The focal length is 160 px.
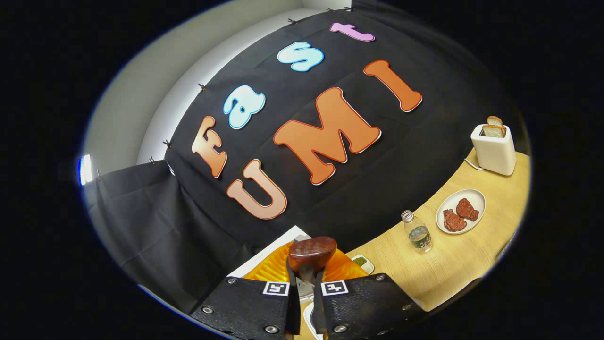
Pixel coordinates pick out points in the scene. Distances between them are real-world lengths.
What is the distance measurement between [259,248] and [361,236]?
61.7cm

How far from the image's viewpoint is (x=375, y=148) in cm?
54.6

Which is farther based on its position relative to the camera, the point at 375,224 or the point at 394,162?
the point at 375,224

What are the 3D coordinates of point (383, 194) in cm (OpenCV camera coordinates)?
(34.2, 10.0, 58.2)

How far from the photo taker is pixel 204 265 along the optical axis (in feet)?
1.693

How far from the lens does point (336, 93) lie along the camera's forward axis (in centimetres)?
51.7

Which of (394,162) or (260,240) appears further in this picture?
(260,240)

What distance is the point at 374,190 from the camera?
0.587 metres

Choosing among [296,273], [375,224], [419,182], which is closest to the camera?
[296,273]

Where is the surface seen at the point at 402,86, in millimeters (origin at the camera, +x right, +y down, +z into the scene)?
(427, -432, 447)

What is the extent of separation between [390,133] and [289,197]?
538 mm

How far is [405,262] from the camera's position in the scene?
0.334 meters

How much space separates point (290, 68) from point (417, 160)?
2.387 feet

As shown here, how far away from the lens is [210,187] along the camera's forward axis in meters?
0.786

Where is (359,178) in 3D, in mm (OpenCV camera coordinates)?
(226, 21, 588)

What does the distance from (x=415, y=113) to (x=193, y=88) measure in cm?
135.4

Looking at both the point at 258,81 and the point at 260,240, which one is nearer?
the point at 258,81

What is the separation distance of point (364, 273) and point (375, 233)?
68.9cm

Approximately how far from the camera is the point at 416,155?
51.1 centimetres

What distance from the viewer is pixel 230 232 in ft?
2.639

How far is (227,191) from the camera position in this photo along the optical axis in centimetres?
75.3

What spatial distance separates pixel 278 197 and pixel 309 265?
0.622m

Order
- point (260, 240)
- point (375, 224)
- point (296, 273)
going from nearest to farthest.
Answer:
point (296, 273)
point (375, 224)
point (260, 240)
